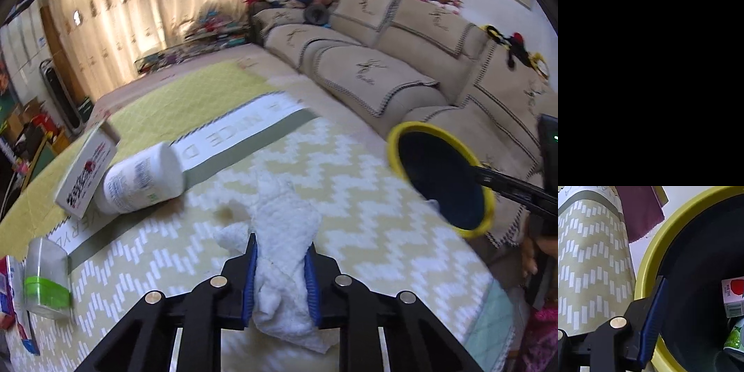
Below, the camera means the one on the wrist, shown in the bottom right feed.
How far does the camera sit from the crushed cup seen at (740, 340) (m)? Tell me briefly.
The depth of the crushed cup seen at (740, 340) is 0.276 meters.
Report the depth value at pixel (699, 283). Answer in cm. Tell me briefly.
The estimated depth of pixel (699, 283) from the camera is 28.3 centimeters.
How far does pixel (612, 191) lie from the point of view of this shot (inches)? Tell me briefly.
Pixel (612, 191) has a depth from the camera of 13.1 inches.
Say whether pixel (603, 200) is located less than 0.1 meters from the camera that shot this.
no
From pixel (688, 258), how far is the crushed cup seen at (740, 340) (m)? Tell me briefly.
From pixel (688, 258) to the crushed cup seen at (740, 340) it is 0.138 meters.
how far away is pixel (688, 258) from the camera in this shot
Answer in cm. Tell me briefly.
Pixel (688, 258) sits 25.2 centimeters from the camera.
